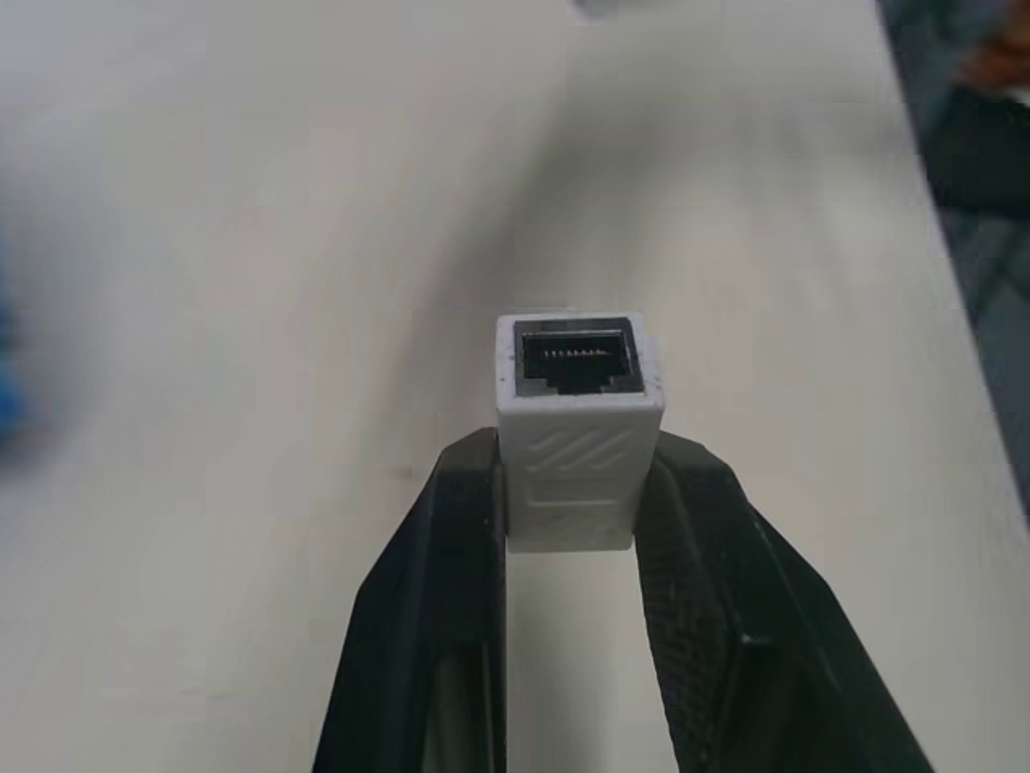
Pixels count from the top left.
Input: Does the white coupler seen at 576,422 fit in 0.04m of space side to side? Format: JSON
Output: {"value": true}
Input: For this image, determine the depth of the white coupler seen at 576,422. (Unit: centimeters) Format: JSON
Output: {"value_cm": 7.8}
